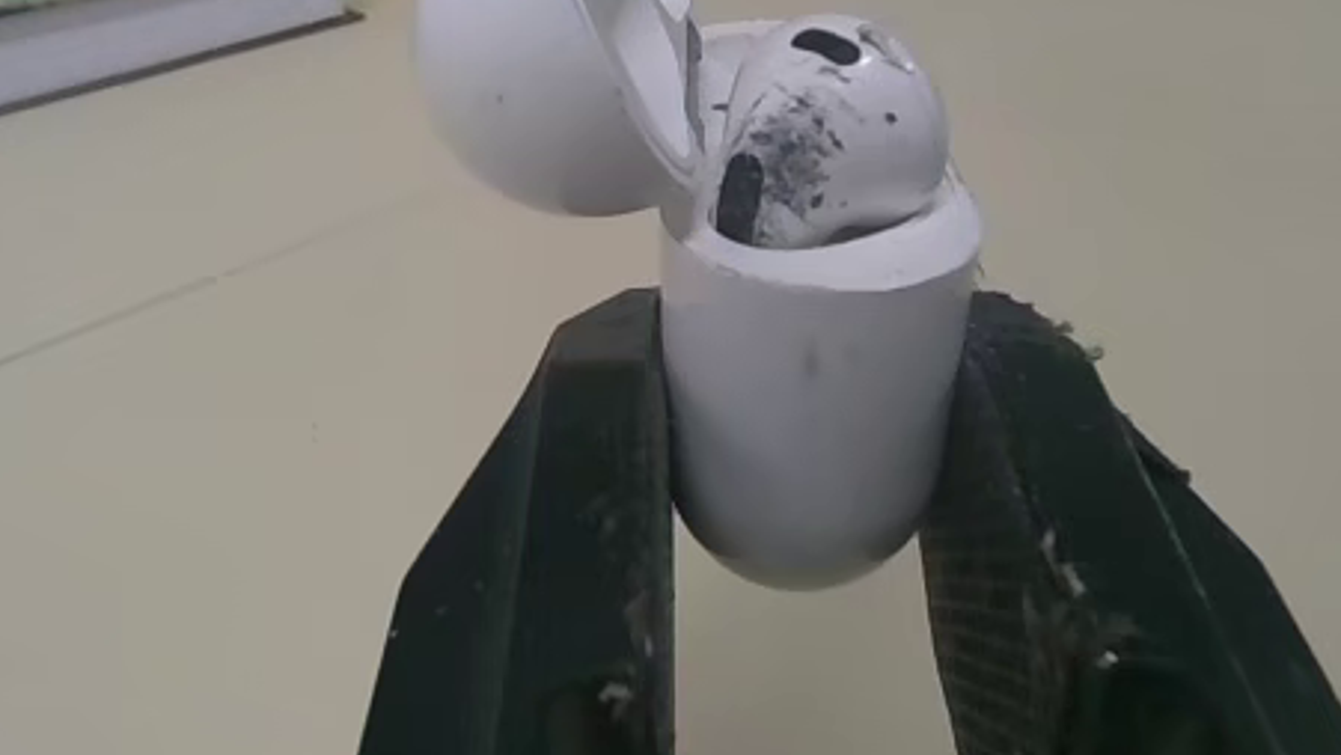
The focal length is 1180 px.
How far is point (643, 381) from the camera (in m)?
0.075
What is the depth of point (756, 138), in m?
0.071
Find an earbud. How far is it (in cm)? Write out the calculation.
Position in the image: (834, 153)
Edges: (726, 119), (946, 153)
Span in the image = √((946 - 726)² + (153 - 119)²) = 223 px
Physical span ≈ 1.4 cm
Depth = focal length × physical span / span in the image = 1180 × 1.4 / 223 = 7.4 cm
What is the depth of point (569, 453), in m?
0.069
